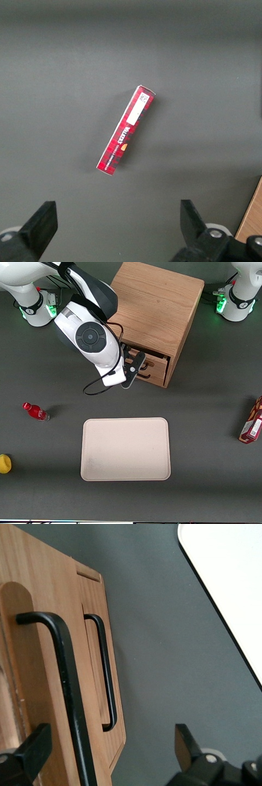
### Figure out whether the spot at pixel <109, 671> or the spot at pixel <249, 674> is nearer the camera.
The spot at pixel <109, 671>, by the look of it.

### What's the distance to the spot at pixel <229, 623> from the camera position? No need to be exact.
Around 36 cm.

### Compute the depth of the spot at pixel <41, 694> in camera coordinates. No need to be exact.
Roughly 17 cm from the viewpoint.

